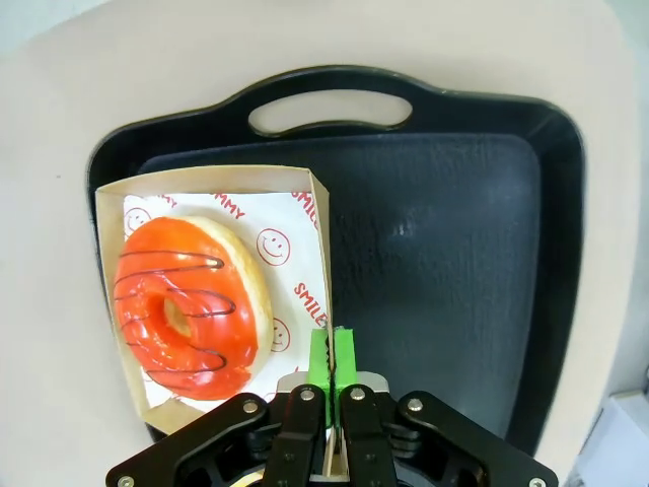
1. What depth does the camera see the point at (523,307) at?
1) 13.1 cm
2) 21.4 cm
2
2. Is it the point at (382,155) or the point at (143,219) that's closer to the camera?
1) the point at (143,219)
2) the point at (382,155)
1
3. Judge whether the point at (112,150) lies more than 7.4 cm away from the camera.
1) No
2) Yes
2
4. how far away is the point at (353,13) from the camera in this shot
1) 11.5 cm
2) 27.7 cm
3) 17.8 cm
3
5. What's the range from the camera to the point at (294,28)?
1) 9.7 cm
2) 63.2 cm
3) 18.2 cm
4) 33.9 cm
3
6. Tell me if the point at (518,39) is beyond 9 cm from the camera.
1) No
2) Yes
2
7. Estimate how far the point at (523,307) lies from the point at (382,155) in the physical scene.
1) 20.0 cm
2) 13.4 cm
2
